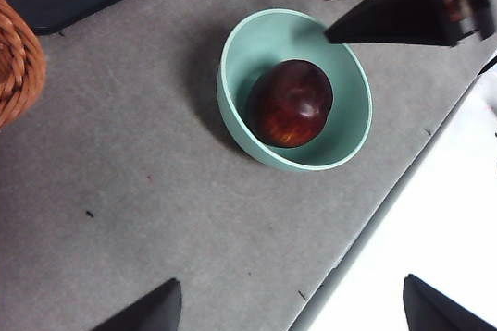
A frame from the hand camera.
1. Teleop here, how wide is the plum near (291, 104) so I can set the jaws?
around 59 mm
